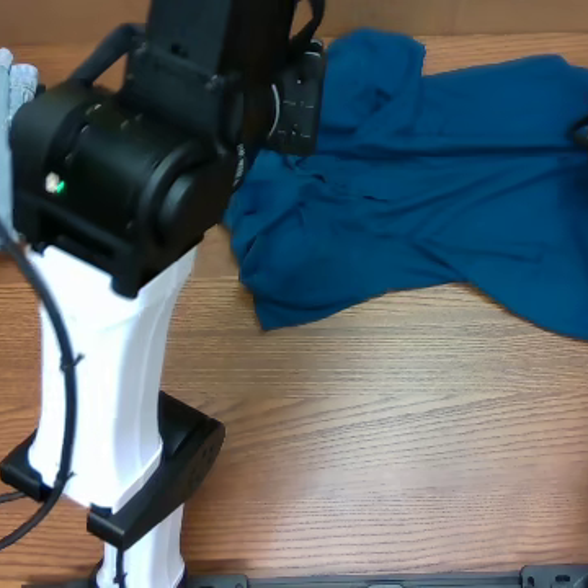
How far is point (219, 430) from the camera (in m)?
0.518
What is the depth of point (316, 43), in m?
0.471
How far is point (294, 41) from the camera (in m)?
0.472
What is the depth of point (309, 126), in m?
0.470
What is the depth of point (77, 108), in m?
0.311
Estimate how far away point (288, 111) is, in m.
0.467
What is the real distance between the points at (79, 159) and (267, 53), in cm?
10.5
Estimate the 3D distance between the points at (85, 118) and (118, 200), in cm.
3.8
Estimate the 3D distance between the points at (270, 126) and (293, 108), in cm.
4.8
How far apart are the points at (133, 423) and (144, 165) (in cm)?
17.4
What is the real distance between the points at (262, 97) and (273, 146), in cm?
6.8
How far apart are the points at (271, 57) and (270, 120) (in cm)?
6.5
